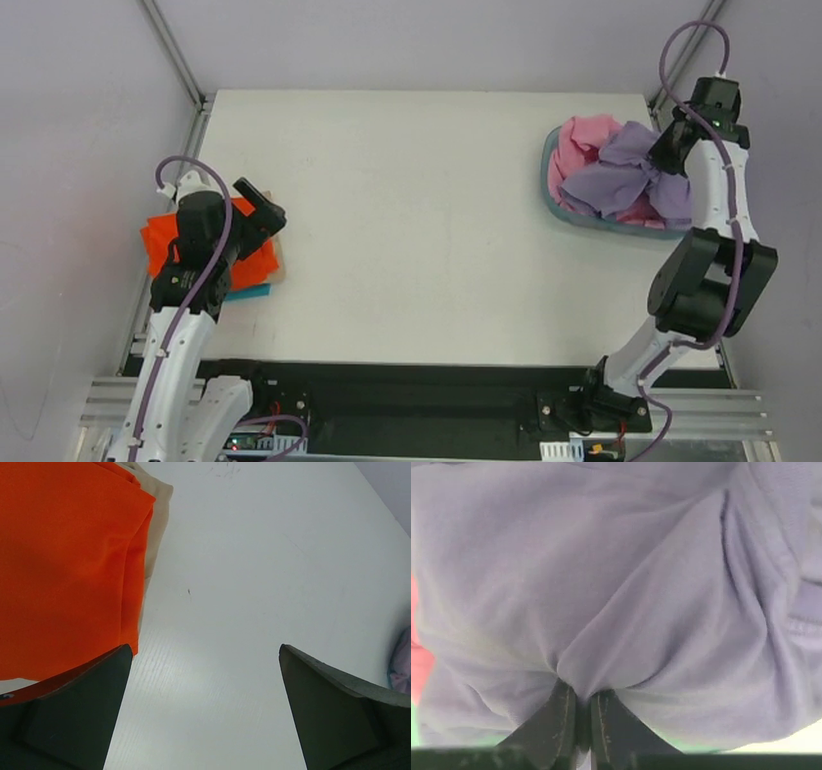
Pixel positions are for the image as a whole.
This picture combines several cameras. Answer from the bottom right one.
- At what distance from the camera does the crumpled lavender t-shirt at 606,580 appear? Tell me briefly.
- The crumpled lavender t-shirt at 606,580 is at a depth of 5.4 inches.
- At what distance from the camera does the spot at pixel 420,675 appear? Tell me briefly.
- The spot at pixel 420,675 is at a depth of 11.4 inches.
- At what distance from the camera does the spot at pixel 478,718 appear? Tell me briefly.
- The spot at pixel 478,718 is at a depth of 6.1 inches.
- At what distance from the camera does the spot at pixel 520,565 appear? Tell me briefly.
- The spot at pixel 520,565 is at a depth of 5.4 inches.
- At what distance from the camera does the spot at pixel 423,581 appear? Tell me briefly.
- The spot at pixel 423,581 is at a depth of 5.7 inches.
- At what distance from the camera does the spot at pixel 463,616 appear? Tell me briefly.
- The spot at pixel 463,616 is at a depth of 5.4 inches.
